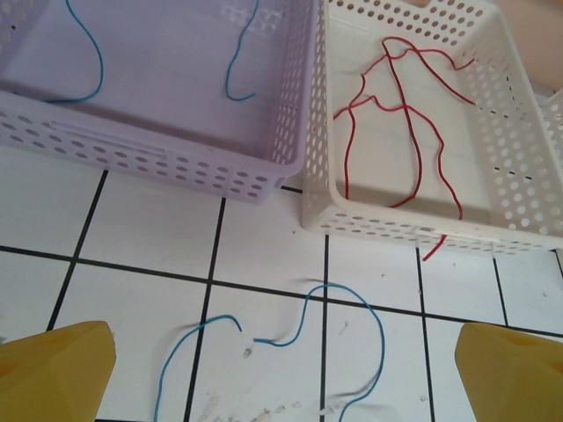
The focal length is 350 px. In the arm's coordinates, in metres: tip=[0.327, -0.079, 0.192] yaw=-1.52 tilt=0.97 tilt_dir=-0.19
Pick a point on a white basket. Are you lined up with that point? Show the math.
White basket: at (503, 171)
Spot straight below the gripper: (200, 368)
Offset right in the picture ≈ 0.315 m
Offset up in the picture ≈ 0.208 m
Picture right, in the arm's axes = (cos(yaw), sin(yaw)) = (cos(-1.52), sin(-1.52)) = (0.051, -0.999)
Picture up, in the arm's axes = (-sin(yaw), cos(yaw)) = (0.999, 0.051)
Move = offset right · picture right + offset up · picture up = 0.315 · (0.051, -0.999) + 0.208 · (0.999, 0.051) = (0.224, -0.304) m
Goal = tip + move = (0.327, -0.079) + (0.224, -0.304) = (0.551, -0.383) m
Distance to move = √(0.224² + (-0.304)²) = 0.378 m
Lined up (within 0.02 m)? 0.378 ≥ 0.02, so no
